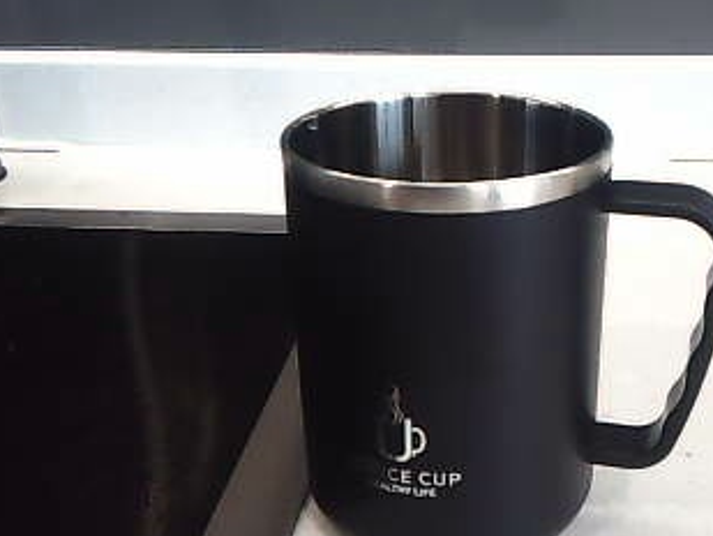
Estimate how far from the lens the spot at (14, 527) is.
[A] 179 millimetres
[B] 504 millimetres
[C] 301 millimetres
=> [B]
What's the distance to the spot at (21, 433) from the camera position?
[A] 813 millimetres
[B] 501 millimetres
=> [B]
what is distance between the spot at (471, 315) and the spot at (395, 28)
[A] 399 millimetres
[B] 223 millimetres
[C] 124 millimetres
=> [A]
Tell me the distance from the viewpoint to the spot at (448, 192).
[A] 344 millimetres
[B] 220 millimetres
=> [B]
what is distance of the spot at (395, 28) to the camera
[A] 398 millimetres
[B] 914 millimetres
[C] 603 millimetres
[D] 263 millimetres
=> [C]
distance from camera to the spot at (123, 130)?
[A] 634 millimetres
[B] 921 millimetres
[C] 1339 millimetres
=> [A]
